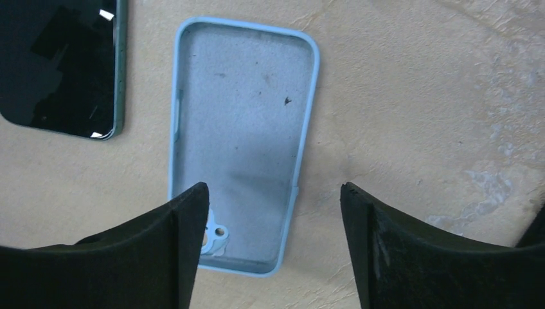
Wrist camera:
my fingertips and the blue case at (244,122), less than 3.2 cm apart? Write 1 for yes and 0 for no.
0

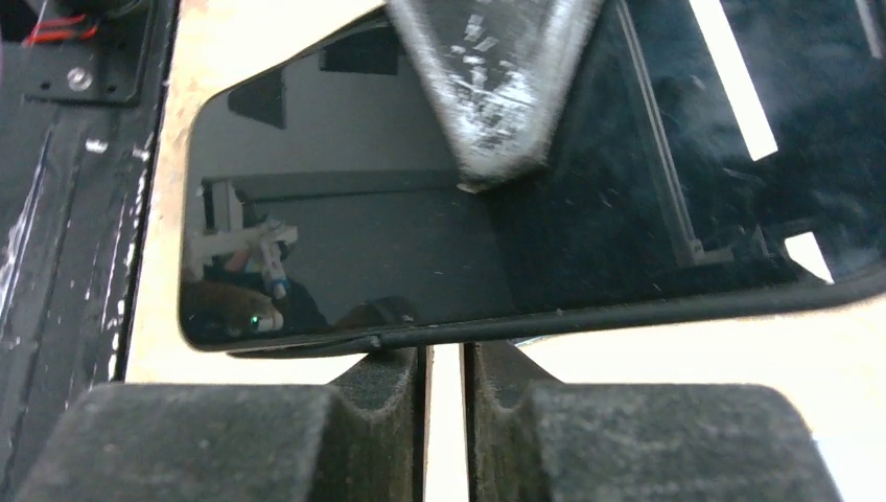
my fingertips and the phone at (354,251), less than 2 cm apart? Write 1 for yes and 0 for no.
0

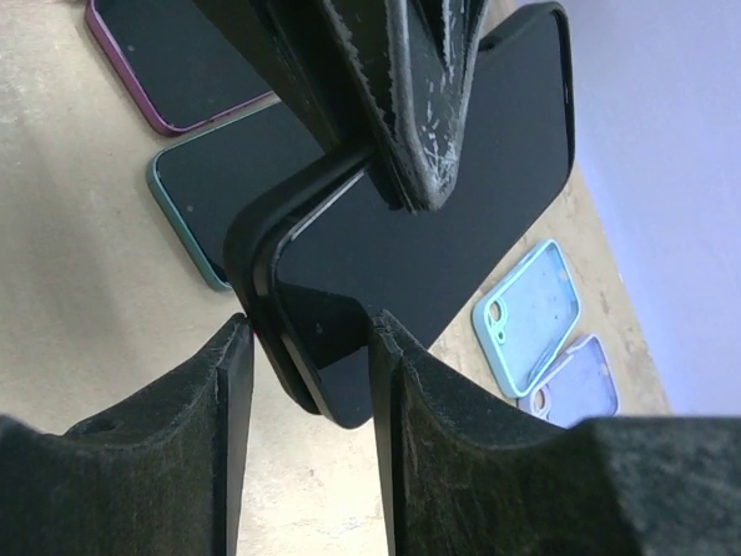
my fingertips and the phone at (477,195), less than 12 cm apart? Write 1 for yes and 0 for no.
1

